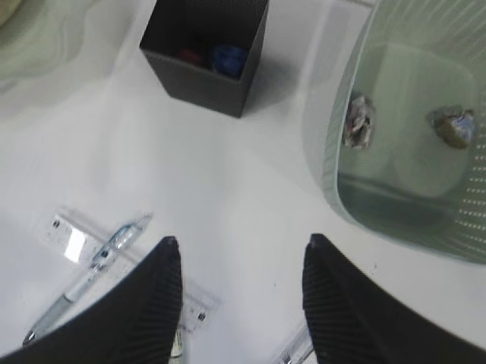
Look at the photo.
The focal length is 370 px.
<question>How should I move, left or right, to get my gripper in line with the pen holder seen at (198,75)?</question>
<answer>Left</answer>
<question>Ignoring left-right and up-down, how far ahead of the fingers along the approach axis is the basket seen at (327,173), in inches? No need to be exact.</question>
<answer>Approx. 6 in</answer>
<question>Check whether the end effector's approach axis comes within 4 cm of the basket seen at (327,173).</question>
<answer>No</answer>
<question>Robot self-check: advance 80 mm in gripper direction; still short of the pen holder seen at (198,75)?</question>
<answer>Yes</answer>
